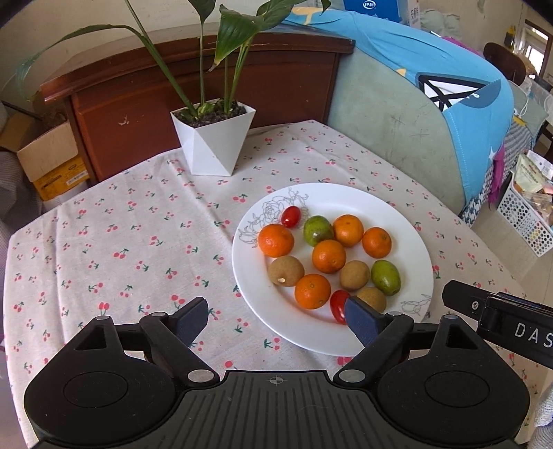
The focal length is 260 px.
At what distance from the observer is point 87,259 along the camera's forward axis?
0.744ft

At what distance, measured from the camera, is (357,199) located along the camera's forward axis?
0.299m

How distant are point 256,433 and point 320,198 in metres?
0.277

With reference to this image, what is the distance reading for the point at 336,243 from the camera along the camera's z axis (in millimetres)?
228

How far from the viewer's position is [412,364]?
0.060 metres

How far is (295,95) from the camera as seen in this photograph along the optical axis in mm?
408

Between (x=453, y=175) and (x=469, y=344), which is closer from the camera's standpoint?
(x=469, y=344)

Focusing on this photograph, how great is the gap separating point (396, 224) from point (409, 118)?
0.696 ft

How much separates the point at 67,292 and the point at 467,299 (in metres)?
0.341

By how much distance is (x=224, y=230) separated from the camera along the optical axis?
0.876 ft

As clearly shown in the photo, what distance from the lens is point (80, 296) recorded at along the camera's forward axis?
19.8 centimetres

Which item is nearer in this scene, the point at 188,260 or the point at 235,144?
the point at 188,260

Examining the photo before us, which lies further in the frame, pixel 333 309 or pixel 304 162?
pixel 304 162

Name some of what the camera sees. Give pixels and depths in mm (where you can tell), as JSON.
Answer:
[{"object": "cherry tomato", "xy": [338, 305]}, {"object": "cherry-print tablecloth", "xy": [131, 249], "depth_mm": 245}, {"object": "white plate", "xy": [397, 233], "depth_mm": 270}, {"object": "blue cloth", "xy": [460, 100], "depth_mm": 261}]

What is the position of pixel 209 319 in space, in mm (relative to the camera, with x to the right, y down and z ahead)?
(-57, 69, 206)

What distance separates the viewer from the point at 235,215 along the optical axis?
0.286 meters

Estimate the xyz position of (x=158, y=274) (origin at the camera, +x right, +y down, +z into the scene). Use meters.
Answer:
(-0.115, 0.034, 0.229)

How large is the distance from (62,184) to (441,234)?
0.653 m
